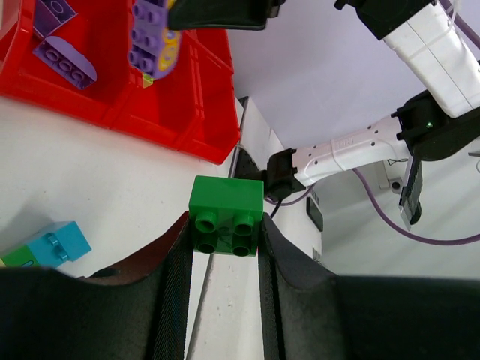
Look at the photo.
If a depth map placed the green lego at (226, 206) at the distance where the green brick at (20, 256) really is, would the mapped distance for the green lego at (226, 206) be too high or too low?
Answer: Too high.
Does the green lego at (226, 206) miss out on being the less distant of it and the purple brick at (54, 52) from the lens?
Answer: No.
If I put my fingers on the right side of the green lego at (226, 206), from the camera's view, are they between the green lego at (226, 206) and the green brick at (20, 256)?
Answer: No.
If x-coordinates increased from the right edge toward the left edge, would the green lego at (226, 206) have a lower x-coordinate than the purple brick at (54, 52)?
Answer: Yes.
